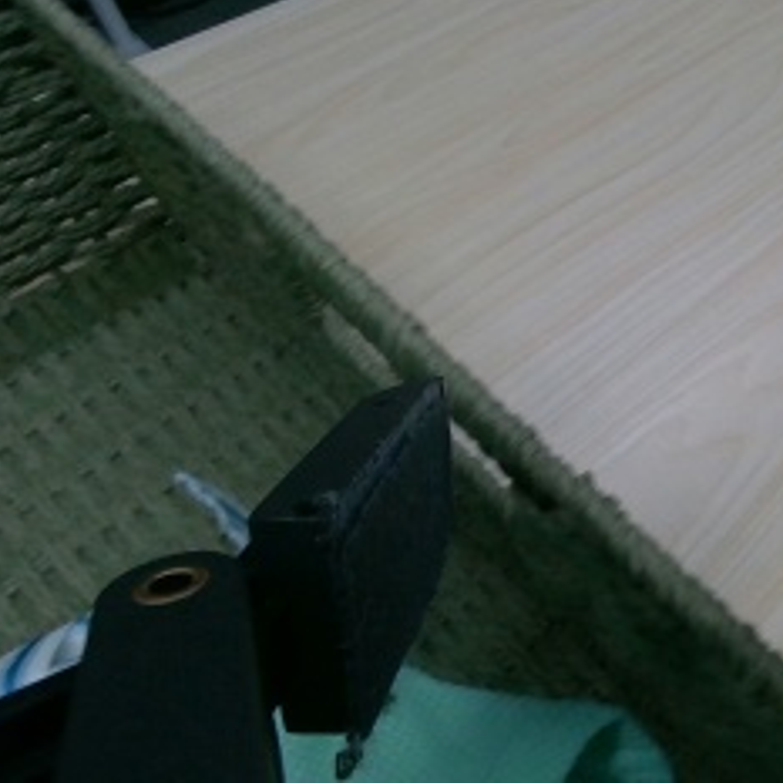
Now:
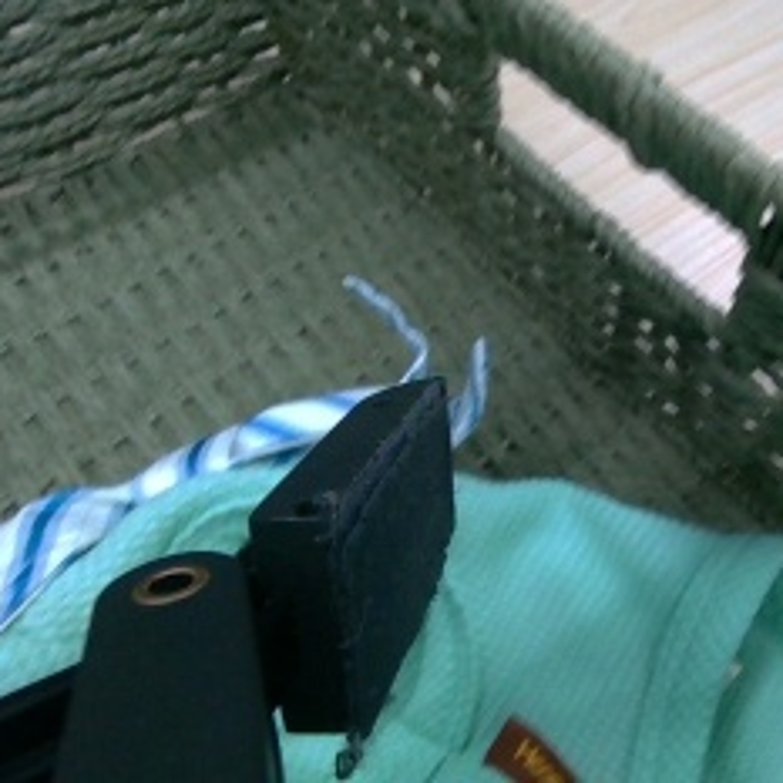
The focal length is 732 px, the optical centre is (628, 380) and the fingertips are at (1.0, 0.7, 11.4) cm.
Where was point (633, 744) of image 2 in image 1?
out of view
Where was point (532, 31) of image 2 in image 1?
[312, 273]
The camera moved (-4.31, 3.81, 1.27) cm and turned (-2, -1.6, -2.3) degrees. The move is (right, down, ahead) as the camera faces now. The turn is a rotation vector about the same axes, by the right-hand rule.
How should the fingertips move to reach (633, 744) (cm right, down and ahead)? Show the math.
Same point in image 1: out of view, so can't triangulate
Estimated depth ≈ 16.0 cm
Right of the camera = (x - centre x) × depth / focal length = (633 - 628) × 16.0 / 732 = 0.1 cm
Down from the camera = (y - centre y) × depth / focal length = (744 - 380) × 16.0 / 732 = 8.0 cm
From the fingertips = (right, down, depth) - fingertips = (0.1, 8.0, 16.0) - (1.0, 0.7, 11.4) = (-0.9, 7.3, 4.6) cm
Is that point where the fingertips would close? no
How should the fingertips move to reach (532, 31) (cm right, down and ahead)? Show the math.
Same point in image 1: (312, 273)
Lens distortion: small
Corrected for the turn = (312, 273) rotated by (2, 1.6, 2.3) degrees = (339, 236)
Disparity in y = 236 - 31 = 205 px
Pixels from centre = 236 - 380 = -144 px
Depth = (focal length × move down - pixels from centre × move ahead) / disparity = (732 × 3.81 - (-144) × 1.27) / 205 = (2788.92 - (-182.88)) / 205 = 2971.8 / 205 = 14.5 cm
Right of the camera = (x - centre x) × depth / focal length = (532 - 628) × 14.5 / 732 = -1.9 cm
Down from the camera = (y - centre y) × depth / focal length = (31 - 380) × 14.5 / 732 = -6.9 cm
From the fingertips = (right, down, depth) - fingertips = (-1.9, -6.9, 14.5) - (1.0, 0.7, 11.4) = (-2.9, -7.6, 3.1) cm
Is that point where the fingertips would close? no
